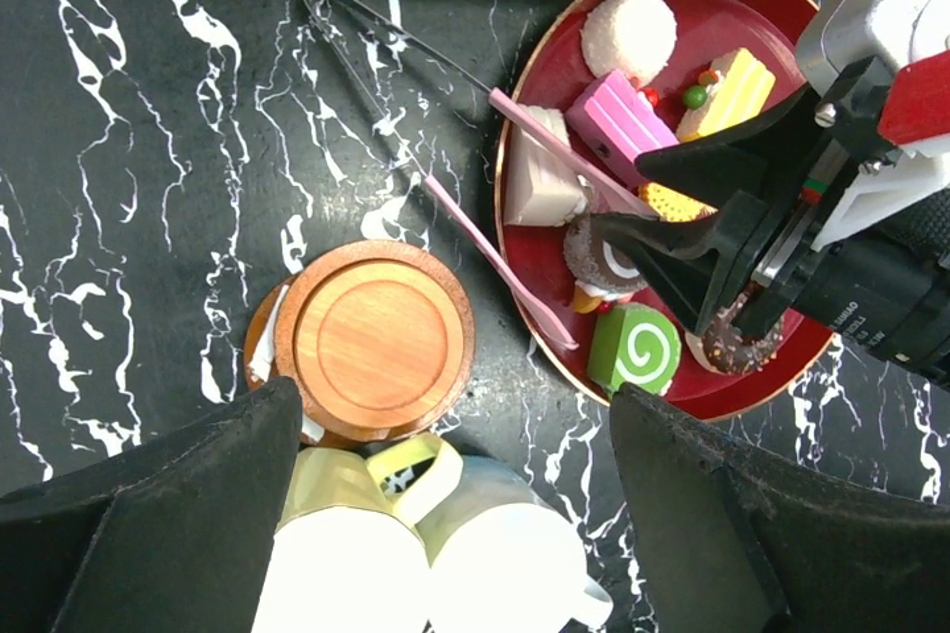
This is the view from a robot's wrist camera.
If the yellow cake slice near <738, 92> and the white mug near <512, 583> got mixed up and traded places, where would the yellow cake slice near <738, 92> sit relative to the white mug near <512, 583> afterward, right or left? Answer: left
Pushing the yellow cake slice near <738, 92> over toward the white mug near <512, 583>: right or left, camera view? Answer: left
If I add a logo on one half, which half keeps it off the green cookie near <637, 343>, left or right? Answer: left
